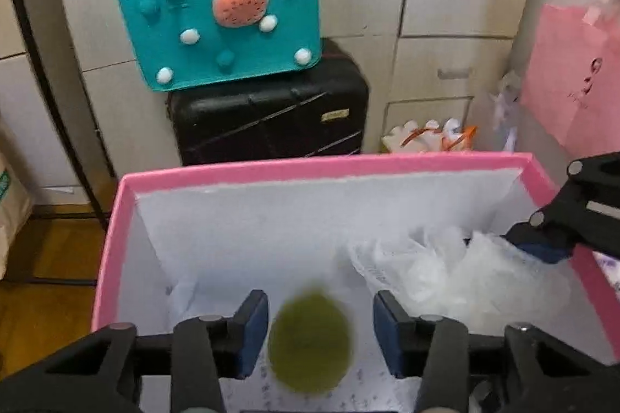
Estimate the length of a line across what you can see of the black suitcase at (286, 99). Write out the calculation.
True size ≈ 35.6 cm
Edges: (166, 108), (369, 94)
Apparent size = sqrt((369 - 166)^2 + (108 - 94)^2) = 203 px
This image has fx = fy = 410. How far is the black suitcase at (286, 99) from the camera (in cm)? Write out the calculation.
Distance = focal length * true size / apparent size = 410 * 35.6 / 203 = 71.9 cm
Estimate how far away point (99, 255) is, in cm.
101.6
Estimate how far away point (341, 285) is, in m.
0.251
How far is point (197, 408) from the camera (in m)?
0.063
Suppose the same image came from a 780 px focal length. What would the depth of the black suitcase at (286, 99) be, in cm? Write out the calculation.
Distance = focal length * true size / apparent size = 780 * 35.6 / 203 = 136.8 cm
